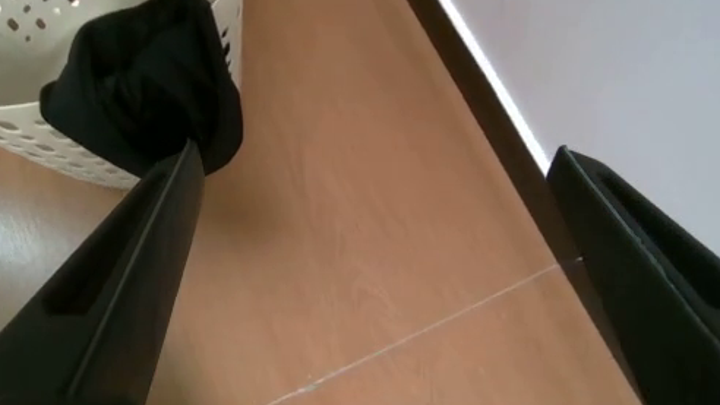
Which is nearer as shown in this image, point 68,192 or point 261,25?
point 68,192

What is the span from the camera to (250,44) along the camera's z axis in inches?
31.84

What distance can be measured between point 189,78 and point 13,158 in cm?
48.4

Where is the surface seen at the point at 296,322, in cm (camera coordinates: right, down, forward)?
(-9.0, 17.0, 67.5)

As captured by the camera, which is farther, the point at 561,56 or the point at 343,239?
the point at 343,239

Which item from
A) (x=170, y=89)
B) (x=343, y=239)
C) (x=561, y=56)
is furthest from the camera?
(x=343, y=239)

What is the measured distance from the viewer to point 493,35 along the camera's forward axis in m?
0.715

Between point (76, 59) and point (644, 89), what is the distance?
0.572m

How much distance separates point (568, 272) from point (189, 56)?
605 millimetres

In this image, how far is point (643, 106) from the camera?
53.3 centimetres

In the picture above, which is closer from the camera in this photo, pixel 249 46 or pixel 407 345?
pixel 407 345

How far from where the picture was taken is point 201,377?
643mm

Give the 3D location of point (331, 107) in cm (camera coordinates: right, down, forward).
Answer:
(-4.7, -16.0, 79.0)

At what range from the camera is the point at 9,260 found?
26.32 inches

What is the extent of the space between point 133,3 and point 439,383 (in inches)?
29.81

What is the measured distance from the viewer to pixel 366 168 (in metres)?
0.760

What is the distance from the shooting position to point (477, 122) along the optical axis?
802 mm

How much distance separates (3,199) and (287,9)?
55.7 centimetres

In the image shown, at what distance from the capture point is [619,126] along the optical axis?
0.576 metres

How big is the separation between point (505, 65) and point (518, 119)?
0.085m

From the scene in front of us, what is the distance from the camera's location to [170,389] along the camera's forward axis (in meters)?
0.634

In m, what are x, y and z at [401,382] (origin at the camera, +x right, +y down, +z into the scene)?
(0.058, 0.248, 0.663)

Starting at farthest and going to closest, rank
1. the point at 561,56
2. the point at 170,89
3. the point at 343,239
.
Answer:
the point at 343,239 → the point at 561,56 → the point at 170,89
